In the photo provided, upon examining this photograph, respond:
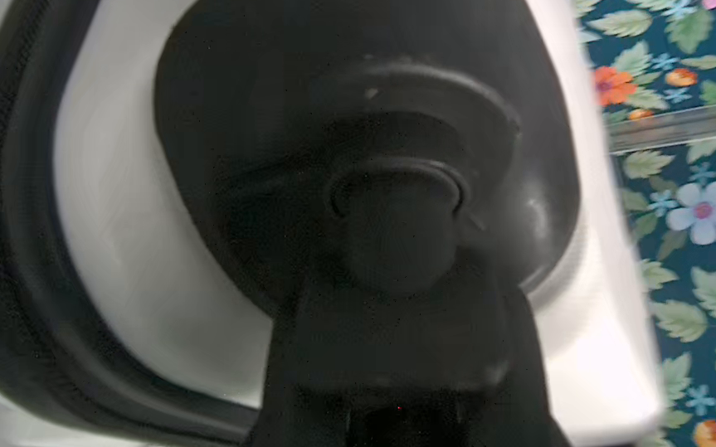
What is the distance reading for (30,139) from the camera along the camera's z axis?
9.0 cm

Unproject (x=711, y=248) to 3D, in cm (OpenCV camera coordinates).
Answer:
(46.5, 3.0, 69.6)

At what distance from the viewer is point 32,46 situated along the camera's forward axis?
0.300 feet

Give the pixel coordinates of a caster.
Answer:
(353,76)

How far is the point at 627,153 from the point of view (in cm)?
82.0

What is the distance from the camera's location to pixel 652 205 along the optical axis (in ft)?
2.517

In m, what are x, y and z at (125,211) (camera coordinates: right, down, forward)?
(-0.035, -0.003, 0.091)

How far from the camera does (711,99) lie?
0.721 m

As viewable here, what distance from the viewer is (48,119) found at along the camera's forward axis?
0.090 m

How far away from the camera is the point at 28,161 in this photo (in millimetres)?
90

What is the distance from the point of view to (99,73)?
0.089 meters
